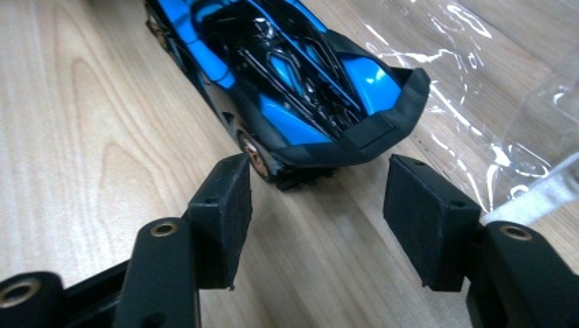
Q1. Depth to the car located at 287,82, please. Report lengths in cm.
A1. 9.0 centimeters

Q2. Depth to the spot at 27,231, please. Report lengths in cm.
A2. 10.7 centimeters

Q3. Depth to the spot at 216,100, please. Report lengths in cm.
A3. 10.4 centimeters

